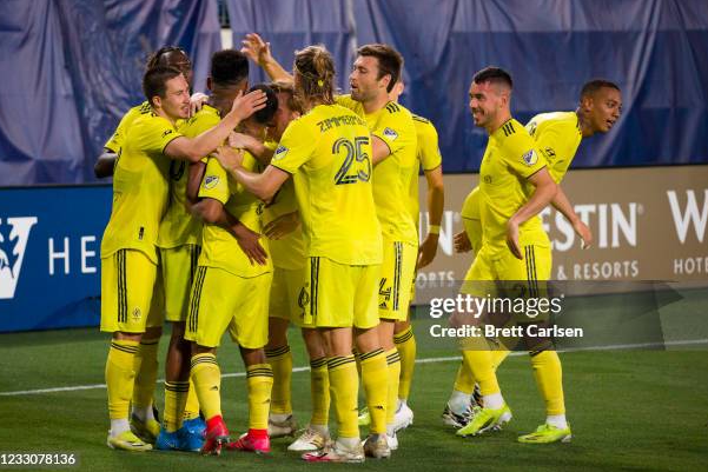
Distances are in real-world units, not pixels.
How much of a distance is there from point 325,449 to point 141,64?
1261 cm

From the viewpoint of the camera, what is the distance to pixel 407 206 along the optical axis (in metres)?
16.9

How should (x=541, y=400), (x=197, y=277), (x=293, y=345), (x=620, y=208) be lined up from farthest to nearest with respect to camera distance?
(x=620, y=208), (x=293, y=345), (x=541, y=400), (x=197, y=277)

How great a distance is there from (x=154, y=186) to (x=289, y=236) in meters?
1.03

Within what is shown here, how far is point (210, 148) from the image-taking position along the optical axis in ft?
49.8

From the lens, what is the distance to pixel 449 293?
96.3 feet

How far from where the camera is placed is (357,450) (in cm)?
1534

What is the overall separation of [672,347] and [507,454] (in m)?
8.83

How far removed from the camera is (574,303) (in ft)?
99.3

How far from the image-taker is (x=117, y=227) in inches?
634

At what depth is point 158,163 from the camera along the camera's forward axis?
16.1m

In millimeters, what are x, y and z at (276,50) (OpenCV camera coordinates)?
(-781, -1871, 28999)

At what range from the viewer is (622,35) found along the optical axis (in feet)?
107

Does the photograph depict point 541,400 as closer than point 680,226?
Yes

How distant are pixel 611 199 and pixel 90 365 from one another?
30.6ft

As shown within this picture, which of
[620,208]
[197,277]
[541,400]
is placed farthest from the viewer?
[620,208]

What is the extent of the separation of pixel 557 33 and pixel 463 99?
162cm

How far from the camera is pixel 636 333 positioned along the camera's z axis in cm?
2716

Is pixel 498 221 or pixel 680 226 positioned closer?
pixel 498 221

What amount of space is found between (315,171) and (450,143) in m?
15.8

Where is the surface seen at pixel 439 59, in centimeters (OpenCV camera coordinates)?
(92, -189, 3089)

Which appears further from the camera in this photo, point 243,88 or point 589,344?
point 589,344

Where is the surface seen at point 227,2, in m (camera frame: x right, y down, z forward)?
(-1.27, -2.35, 29.01)
